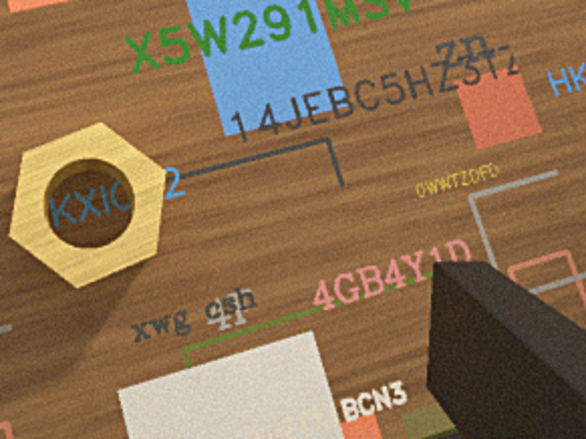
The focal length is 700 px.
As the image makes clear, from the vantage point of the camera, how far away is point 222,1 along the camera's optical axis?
21.9 centimetres

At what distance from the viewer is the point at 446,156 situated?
0.767 ft

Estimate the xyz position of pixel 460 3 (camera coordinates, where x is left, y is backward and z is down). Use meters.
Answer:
(-0.056, -0.241, -0.074)

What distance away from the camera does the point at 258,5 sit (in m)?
0.222

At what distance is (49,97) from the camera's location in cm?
20.1

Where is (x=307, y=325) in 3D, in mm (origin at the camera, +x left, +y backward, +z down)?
(-3, -216, 30)

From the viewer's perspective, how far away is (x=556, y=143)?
245 millimetres

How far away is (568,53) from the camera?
0.820 ft

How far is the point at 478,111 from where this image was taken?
23.9 centimetres

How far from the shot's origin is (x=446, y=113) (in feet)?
0.772
